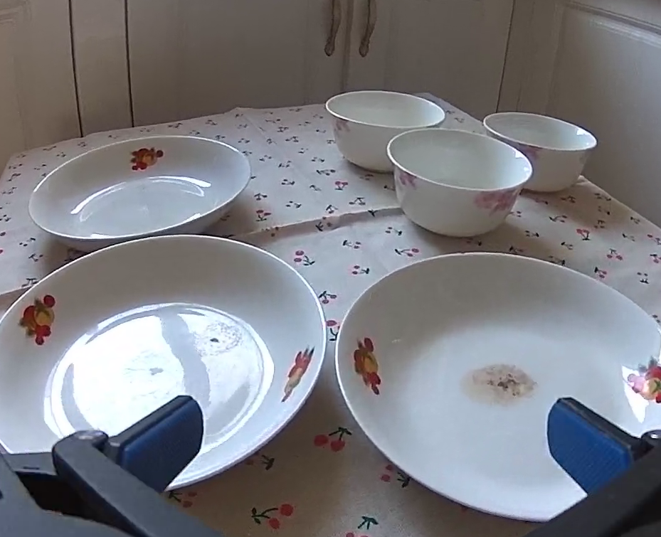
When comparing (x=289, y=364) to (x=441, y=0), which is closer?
(x=289, y=364)

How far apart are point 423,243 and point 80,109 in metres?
0.624

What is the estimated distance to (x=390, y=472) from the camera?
218mm

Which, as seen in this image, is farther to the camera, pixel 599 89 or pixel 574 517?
pixel 599 89

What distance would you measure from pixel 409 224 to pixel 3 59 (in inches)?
25.93

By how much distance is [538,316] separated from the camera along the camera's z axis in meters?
0.290

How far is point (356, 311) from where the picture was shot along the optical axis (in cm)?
26.2

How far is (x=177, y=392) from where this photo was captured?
0.810ft

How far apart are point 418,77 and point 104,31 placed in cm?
57.6

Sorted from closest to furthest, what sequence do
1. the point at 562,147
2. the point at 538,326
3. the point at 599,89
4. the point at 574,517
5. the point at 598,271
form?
the point at 574,517, the point at 538,326, the point at 598,271, the point at 562,147, the point at 599,89

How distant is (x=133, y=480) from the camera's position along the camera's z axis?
0.081 meters

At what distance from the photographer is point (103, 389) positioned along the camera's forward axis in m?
0.244

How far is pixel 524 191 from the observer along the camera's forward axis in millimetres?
456

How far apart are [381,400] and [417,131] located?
0.247 m

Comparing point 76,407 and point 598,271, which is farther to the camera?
point 598,271

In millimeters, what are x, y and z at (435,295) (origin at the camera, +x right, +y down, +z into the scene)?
(59, 15, 293)

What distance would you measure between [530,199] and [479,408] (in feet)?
0.856

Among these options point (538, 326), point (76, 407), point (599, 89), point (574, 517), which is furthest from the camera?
point (599, 89)

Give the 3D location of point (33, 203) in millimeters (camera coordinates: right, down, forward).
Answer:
(-227, -50, 357)

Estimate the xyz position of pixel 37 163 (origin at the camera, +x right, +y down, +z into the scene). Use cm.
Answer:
(-31.0, -11.0, 49.0)

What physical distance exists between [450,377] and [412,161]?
0.672 feet

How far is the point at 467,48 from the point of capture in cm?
96.5

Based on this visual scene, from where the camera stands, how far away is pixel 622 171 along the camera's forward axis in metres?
0.825
